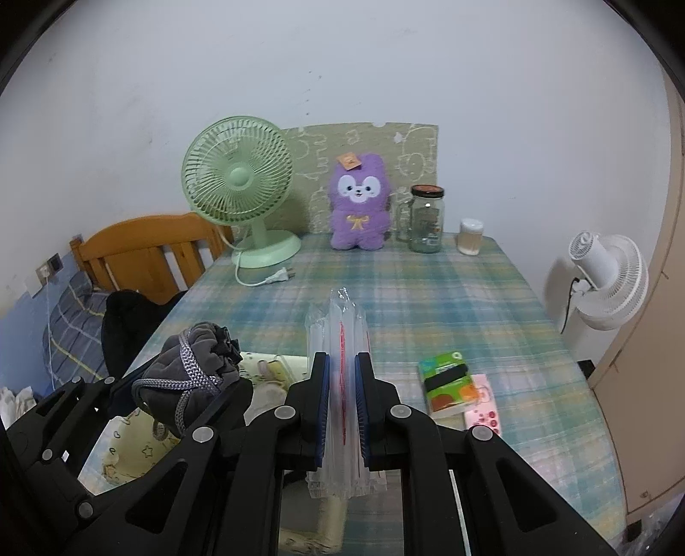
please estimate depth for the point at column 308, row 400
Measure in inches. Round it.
It's 3 inches away.
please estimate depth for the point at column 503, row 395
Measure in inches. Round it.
It's 10 inches away.
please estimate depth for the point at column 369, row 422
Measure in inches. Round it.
It's 3 inches away.
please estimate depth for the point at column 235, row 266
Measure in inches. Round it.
It's 22 inches away.
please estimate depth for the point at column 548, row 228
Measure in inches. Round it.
It's 23 inches away.
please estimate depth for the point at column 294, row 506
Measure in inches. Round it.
It's 7 inches away.
